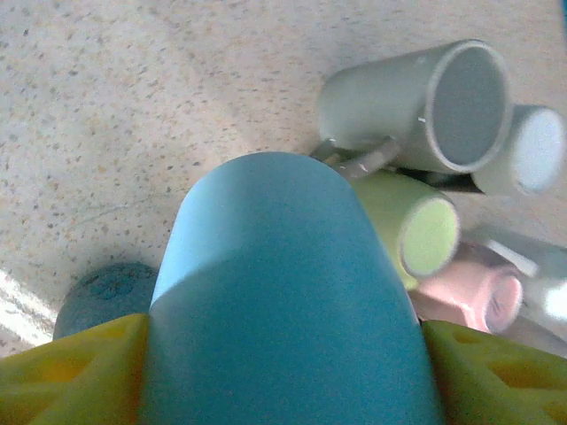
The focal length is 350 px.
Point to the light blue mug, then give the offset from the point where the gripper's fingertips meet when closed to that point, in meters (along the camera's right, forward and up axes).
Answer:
(283, 293), offset (-0.001, -0.020, 0.017)

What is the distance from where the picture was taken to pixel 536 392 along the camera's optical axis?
5.8cm

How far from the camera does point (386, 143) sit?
0.703 ft

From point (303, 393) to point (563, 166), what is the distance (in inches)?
22.29

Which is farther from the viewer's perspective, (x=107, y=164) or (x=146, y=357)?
(x=107, y=164)

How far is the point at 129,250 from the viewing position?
0.24 m

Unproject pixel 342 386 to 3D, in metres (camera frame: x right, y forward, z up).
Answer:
(0.011, 0.062, -0.032)

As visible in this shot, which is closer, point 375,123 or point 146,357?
point 146,357

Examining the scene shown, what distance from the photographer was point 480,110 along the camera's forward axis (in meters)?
0.21

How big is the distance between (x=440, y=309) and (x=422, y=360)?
22.4cm

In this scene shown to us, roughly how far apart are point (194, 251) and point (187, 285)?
11mm

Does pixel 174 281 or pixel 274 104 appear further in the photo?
pixel 274 104

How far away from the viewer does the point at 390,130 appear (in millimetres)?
215

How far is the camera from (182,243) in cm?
9.5

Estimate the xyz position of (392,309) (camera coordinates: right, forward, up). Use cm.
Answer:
(2.5, 7.8, -2.2)

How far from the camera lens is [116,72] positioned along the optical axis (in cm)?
21.6

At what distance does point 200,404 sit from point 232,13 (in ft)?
0.82

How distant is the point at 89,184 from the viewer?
221 millimetres
